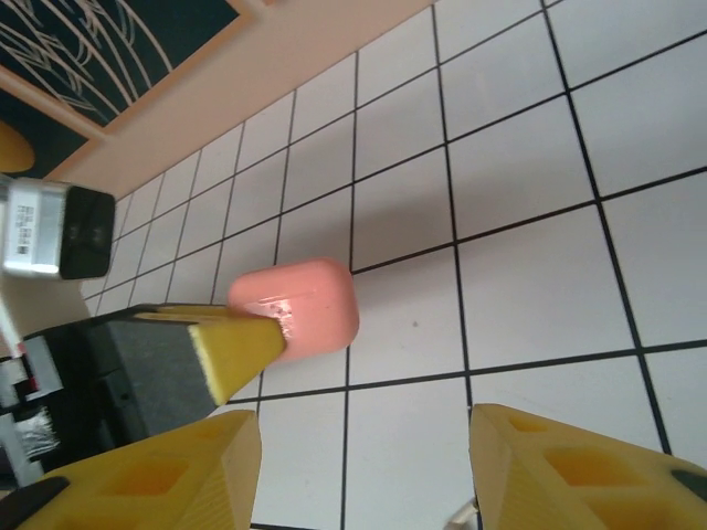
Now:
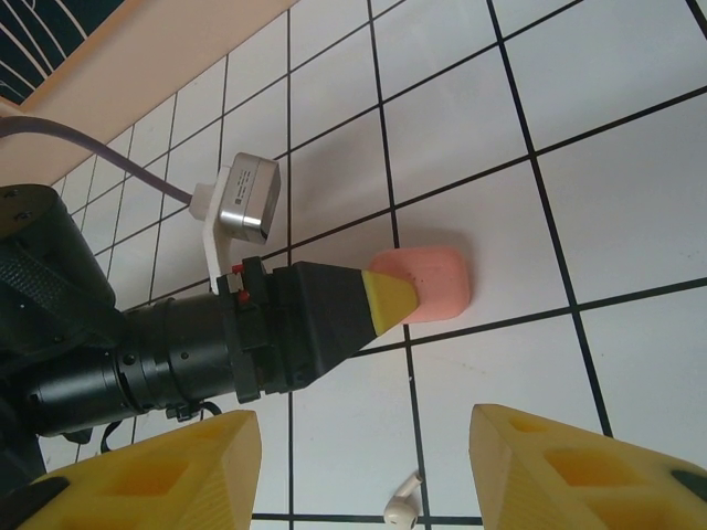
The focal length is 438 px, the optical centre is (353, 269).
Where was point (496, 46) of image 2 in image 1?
[563, 96]
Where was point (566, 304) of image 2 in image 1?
[630, 346]
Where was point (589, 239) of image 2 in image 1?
[655, 284]
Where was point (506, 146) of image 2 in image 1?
[571, 190]
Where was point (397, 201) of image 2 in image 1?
[459, 237]
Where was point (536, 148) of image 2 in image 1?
[601, 193]
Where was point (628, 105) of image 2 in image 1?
[697, 158]
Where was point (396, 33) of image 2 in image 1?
[462, 78]
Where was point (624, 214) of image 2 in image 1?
[693, 263]
